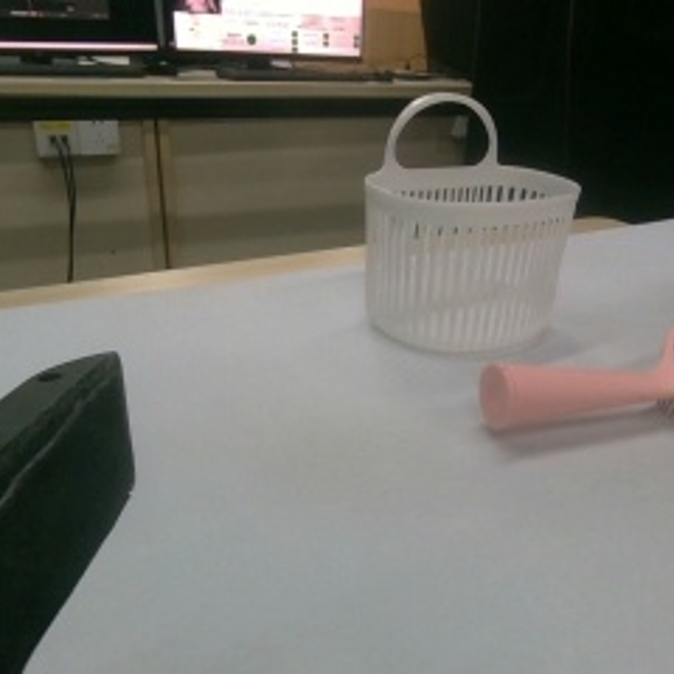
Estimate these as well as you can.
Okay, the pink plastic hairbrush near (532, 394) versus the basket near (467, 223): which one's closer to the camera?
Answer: pink plastic hairbrush
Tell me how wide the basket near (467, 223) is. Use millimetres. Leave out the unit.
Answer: 120
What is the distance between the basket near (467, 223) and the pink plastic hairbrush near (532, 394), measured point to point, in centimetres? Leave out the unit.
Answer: 10.1
